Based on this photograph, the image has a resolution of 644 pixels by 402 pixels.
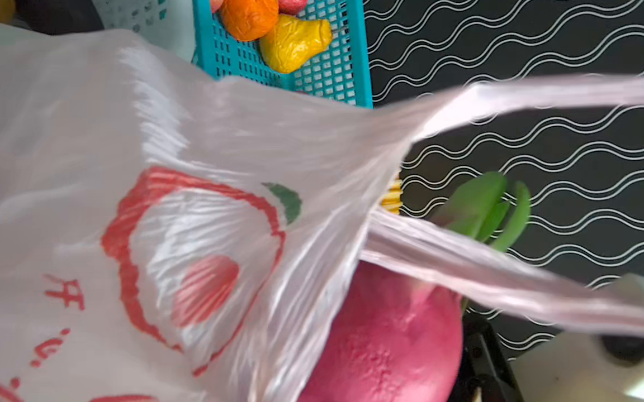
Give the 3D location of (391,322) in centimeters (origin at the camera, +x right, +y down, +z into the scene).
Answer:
(2.1, 3.7, 12.6)

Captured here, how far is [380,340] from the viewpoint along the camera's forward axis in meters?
0.124

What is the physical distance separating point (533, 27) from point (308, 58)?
32.5cm

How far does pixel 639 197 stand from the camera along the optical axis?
541 millimetres

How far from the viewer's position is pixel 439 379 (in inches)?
5.04

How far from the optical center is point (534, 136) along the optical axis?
23.42 inches

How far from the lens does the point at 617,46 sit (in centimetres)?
54.0

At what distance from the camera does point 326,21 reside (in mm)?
463

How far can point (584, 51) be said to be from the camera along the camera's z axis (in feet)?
1.827

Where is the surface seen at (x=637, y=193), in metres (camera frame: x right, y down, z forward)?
(0.381, -0.006, 0.541)

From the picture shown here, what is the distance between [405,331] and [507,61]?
0.578m

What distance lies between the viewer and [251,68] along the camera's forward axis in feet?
1.519

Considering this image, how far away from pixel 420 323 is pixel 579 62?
1.845 feet

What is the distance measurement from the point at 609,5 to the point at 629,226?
0.842ft

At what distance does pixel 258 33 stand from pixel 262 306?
1.286ft

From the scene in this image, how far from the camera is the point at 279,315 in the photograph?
10.0cm

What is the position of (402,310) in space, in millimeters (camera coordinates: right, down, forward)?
(25, 33, 127)
